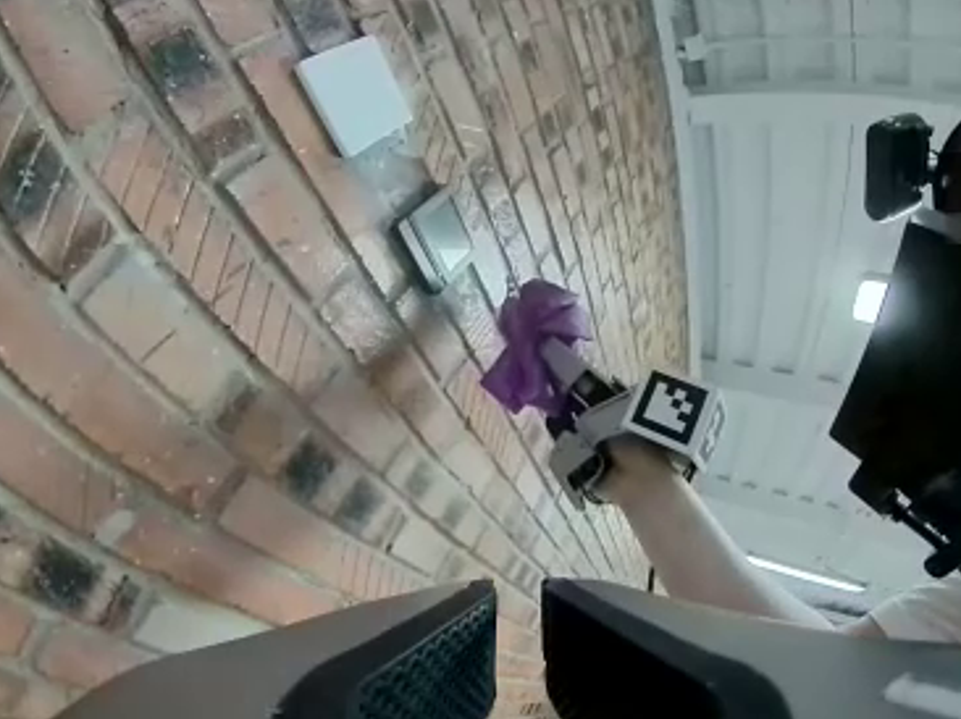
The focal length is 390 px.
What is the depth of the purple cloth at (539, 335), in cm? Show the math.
Actual size ≈ 14.2 cm
Edges: (505, 408), (562, 289)
Size in the image = sqrt((562 - 505)^2 + (408 - 289)^2) = 132 px
Distance = focal length * actual size / size in the image = 390 * 14.2 / 132 = 42.0 cm
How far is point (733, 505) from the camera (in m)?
2.976
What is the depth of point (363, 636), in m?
0.072
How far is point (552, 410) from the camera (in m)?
0.411
